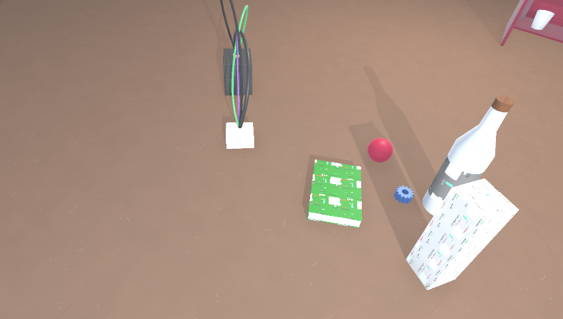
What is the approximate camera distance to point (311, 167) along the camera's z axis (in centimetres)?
84.3

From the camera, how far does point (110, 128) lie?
0.91 m

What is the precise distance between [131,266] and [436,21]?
186.2 centimetres

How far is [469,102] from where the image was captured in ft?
3.72

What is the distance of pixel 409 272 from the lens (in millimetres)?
639

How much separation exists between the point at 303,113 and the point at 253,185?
34.5cm

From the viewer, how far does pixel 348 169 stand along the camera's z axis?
0.81 m

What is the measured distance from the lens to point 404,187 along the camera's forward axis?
0.78 m

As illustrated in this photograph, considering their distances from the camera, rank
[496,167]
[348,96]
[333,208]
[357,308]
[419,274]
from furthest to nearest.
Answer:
[348,96] → [496,167] → [333,208] → [419,274] → [357,308]

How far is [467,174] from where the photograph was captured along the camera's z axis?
64.4 cm

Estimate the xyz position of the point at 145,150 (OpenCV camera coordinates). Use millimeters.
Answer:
(-366, -24, 852)

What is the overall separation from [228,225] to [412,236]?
409 mm

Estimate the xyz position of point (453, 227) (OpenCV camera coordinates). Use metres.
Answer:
(0.281, 0.111, 0.517)

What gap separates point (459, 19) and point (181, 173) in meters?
1.79

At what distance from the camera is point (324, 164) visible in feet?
2.67

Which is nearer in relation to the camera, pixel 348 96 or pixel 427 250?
pixel 427 250

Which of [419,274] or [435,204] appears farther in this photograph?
[435,204]
